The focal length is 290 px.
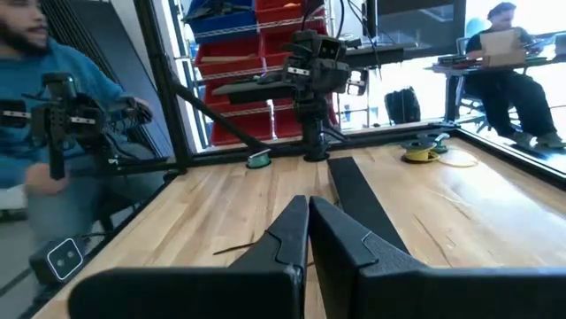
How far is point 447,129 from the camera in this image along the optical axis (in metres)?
0.730

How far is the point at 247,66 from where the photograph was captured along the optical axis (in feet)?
7.668

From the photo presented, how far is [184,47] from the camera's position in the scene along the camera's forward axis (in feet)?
8.037

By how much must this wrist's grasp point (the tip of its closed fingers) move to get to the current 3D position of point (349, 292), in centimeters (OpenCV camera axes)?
(0.4, 1.0, -4.8)

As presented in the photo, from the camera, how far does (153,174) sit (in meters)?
0.812

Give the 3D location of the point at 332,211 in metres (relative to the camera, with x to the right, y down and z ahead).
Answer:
(0.015, 0.015, 0.087)

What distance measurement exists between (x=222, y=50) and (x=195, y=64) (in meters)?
0.251

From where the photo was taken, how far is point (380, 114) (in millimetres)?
2307

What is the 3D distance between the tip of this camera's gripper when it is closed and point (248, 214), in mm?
396

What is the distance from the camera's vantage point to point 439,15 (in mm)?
1836

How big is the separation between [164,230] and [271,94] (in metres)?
0.711

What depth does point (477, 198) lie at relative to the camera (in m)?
0.442

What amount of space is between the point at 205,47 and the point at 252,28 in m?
0.419

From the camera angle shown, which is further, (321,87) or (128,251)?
(321,87)

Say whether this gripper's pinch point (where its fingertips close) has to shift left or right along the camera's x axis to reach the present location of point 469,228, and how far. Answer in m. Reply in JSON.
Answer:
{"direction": "right", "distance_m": 0.236}

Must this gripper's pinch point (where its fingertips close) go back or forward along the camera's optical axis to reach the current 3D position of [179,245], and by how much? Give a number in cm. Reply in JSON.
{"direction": "forward", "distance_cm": 32.3}

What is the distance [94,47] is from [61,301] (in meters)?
2.361

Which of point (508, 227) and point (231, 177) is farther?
point (231, 177)

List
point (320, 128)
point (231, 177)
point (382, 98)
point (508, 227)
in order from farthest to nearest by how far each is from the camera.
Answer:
point (382, 98) → point (320, 128) → point (231, 177) → point (508, 227)

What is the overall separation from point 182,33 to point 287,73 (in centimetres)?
231.4

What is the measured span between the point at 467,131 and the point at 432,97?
1883mm

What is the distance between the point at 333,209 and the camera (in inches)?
3.51

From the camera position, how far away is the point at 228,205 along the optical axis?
1.763 ft

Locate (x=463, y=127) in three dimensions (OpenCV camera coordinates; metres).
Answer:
(0.458, -0.084, 0.722)

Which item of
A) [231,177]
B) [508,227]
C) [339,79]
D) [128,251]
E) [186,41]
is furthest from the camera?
[186,41]

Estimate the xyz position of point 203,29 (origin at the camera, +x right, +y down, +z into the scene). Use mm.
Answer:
(-636, -1038, 2268)

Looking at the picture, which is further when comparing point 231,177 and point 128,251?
point 231,177
